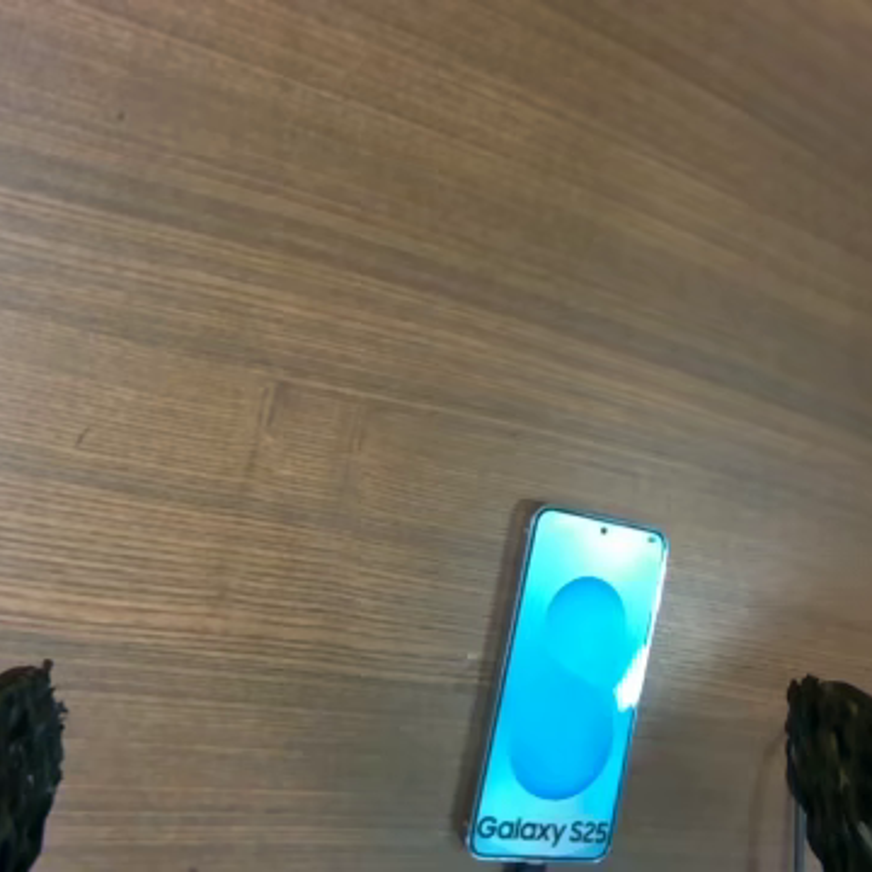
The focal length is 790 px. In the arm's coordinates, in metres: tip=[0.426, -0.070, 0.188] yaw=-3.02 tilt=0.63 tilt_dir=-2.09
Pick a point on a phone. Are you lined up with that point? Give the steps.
Phone: at (592, 568)
Spot straight below the gripper: (210, 548)
Error right in the image ≈ 0.159 m
Error up in the image ≈ -0.013 m
Image right, in the arm's axes = (cos(yaw), sin(yaw)) = (cos(-3.02), sin(-3.02)) = (-0.993, -0.121)
Image up, in the arm's axes = (-sin(yaw), cos(yaw)) = (0.121, -0.993)
Move = error right × image right + error up × image up = 0.159 × (-0.993, -0.121) + (-0.013) × (0.121, -0.993) = (-0.159, -0.006) m
Target = tip + move = (0.426, -0.070) + (-0.159, -0.006) = (0.267, -0.076) m
Distance to move = √((-0.159)² + (-0.006)²) = 0.159 m
Lined up (within 0.02 m)? 0.159 ≥ 0.02, so no
